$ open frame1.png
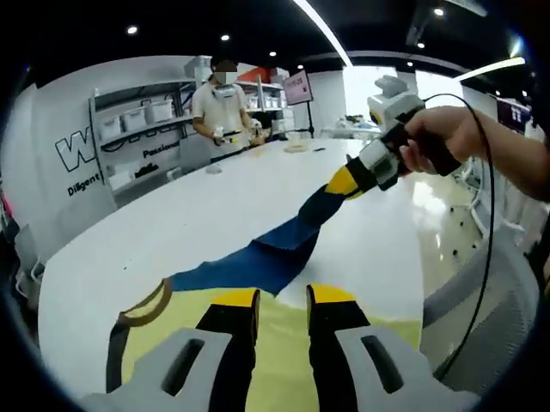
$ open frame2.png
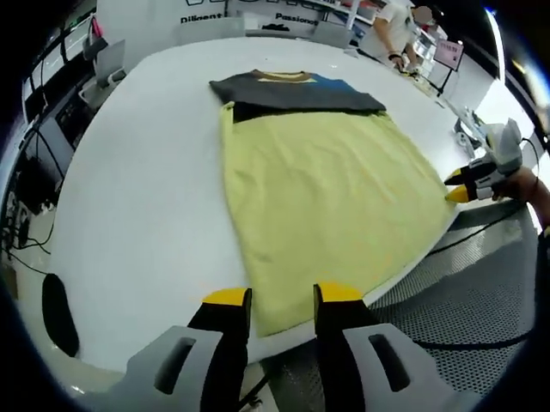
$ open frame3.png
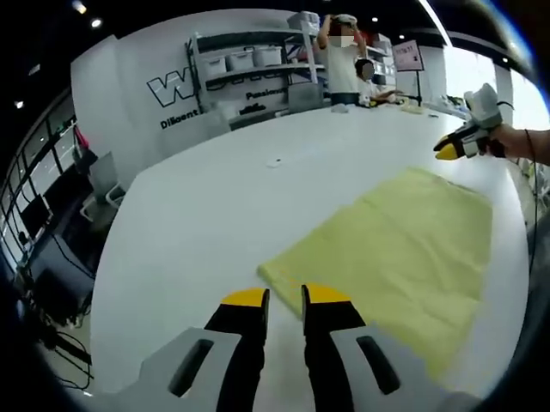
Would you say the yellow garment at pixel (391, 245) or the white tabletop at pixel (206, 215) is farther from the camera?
white tabletop

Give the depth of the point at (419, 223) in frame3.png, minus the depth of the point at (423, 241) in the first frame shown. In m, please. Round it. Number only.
-0.12

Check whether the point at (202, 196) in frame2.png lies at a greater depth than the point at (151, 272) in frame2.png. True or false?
true

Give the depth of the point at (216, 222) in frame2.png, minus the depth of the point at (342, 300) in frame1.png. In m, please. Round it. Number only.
0.07

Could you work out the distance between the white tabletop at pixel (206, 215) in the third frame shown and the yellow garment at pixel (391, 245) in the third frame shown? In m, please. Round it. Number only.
0.28

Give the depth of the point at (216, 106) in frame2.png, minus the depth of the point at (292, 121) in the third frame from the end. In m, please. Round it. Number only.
-4.62

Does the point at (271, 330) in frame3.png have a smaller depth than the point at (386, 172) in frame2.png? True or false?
true

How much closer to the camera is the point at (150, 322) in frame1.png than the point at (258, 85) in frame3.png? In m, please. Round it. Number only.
2.13

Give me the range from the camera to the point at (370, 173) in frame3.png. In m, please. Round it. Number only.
0.31

